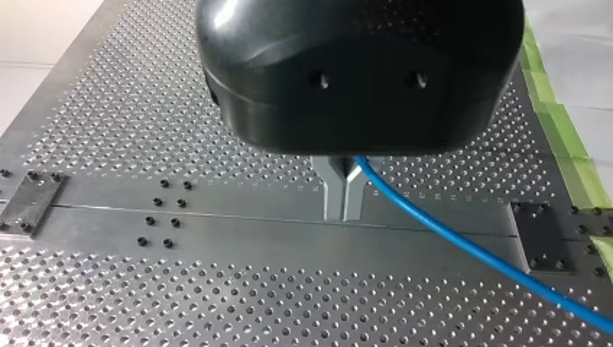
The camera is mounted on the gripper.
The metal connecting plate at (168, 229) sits twenty-one inches from the camera.
